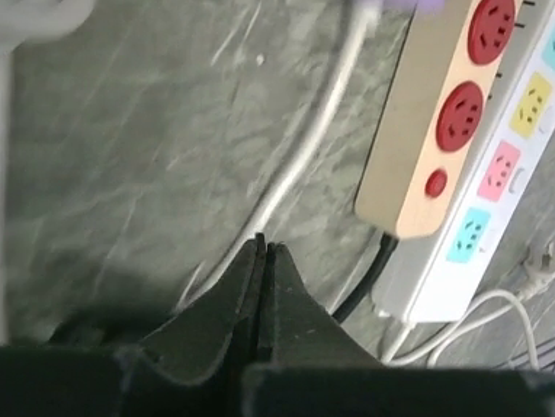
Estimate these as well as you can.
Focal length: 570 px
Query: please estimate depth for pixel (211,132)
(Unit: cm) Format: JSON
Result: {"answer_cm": 22.0}
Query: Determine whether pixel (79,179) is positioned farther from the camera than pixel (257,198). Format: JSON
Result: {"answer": false}
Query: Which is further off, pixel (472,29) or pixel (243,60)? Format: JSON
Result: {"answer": "pixel (472,29)"}
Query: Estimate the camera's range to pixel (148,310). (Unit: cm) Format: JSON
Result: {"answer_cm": 23.8}
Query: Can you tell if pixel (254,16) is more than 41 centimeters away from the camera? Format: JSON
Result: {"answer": false}
